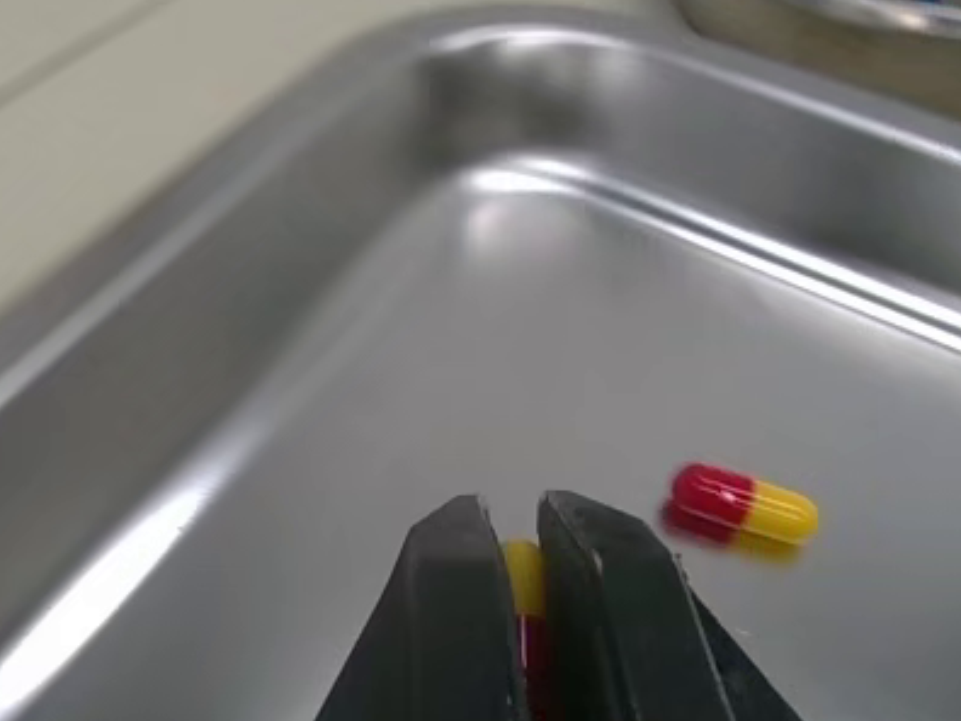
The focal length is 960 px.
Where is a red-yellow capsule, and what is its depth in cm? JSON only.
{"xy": [738, 503], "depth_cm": 13.2}
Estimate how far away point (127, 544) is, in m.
0.121
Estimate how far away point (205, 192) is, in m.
0.129
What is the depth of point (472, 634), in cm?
7.1
